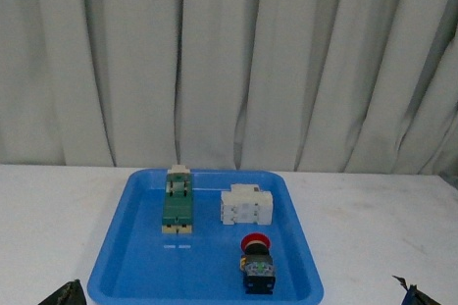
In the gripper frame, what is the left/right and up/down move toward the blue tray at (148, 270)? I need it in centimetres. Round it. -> left by 8 and down by 26
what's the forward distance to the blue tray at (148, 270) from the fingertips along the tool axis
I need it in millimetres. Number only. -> 318
